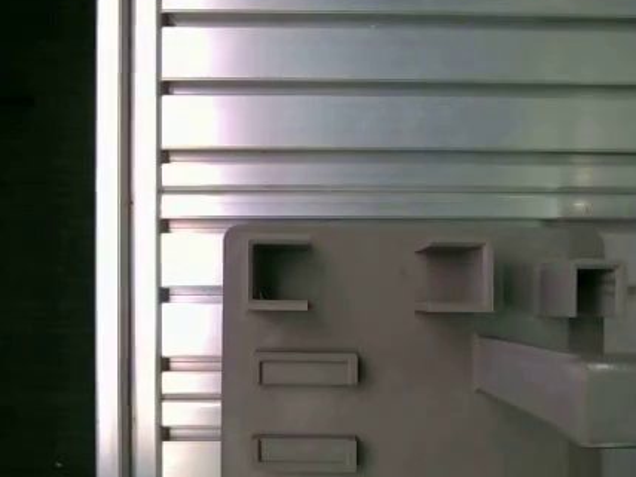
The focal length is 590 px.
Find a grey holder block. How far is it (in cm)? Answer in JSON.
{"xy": [599, 401], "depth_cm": 19.5}
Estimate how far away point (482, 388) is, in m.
0.324
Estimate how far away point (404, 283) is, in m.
0.333
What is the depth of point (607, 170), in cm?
34.3
